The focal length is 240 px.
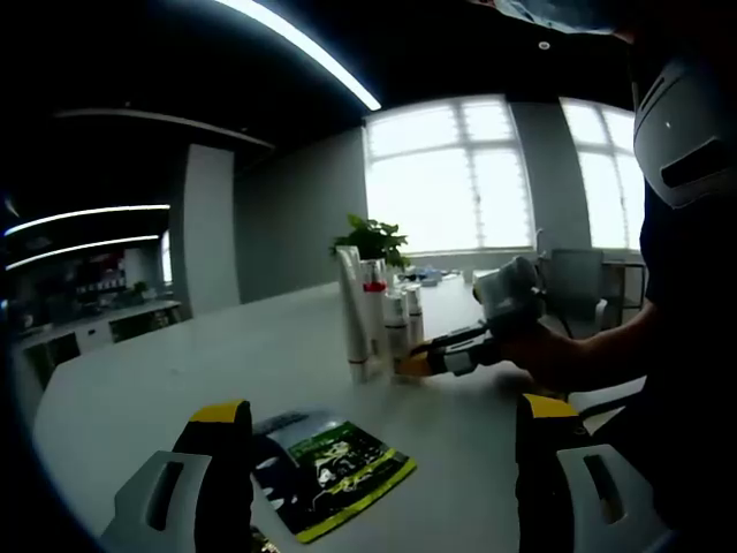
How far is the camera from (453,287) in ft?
3.380

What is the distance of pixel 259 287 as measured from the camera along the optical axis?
9.906 ft

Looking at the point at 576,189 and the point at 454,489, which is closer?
the point at 454,489

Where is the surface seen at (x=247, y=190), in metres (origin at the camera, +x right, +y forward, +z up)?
(-1.938, 2.951, 1.450)

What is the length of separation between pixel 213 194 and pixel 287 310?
7.863 ft

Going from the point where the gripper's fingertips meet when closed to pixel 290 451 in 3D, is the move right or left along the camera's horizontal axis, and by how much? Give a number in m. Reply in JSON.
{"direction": "left", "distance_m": 0.081}

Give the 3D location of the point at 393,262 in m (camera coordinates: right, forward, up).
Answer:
(0.057, 1.075, 0.125)

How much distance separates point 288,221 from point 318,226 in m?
0.457

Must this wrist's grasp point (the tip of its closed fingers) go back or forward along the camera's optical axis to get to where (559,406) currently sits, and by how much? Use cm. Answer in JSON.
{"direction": "back", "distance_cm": 5.2}

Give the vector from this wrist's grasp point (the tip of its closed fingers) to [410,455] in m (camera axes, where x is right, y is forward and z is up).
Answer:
(0.029, 0.053, -0.094)

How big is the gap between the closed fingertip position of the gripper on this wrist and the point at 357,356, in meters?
0.197

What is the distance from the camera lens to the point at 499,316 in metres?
0.233

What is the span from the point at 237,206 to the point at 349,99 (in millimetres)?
2197

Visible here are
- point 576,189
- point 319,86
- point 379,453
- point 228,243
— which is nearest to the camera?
point 379,453

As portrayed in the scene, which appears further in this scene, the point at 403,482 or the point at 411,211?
the point at 411,211

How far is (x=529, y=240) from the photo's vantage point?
6.576 ft

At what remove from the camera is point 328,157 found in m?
2.460

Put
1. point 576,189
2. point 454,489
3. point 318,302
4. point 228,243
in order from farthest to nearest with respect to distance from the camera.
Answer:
point 228,243 > point 576,189 > point 318,302 > point 454,489

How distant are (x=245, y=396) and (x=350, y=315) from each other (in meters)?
0.193

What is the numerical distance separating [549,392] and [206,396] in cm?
46.0

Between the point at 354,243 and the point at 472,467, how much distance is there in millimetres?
974

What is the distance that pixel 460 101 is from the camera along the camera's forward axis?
1964mm

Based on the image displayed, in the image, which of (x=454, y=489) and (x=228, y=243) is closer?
(x=454, y=489)

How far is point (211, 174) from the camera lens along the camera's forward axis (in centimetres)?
212.2

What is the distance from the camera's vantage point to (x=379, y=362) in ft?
1.219

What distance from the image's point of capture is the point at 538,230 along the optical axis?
189.6cm

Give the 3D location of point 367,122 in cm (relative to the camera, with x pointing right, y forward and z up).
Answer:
(-14.4, 234.5, 194.5)
